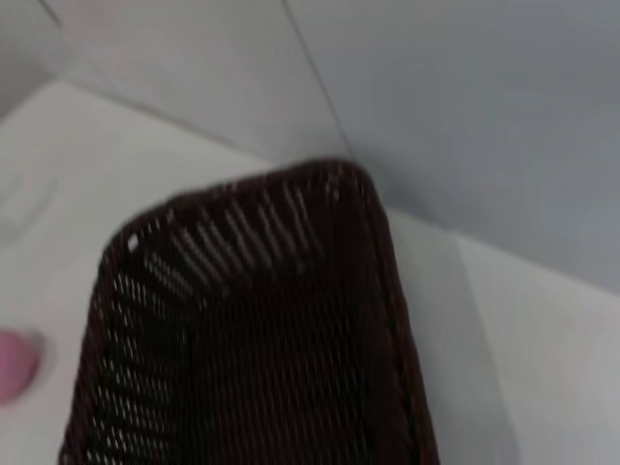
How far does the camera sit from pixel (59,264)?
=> roughly 58.2 centimeters
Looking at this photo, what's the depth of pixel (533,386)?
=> roughly 35.4 centimeters
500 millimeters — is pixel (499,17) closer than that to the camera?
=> yes
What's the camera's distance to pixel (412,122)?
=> roughly 35.7 centimeters
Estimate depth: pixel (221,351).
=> roughly 44.3 centimeters
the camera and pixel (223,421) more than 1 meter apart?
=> no
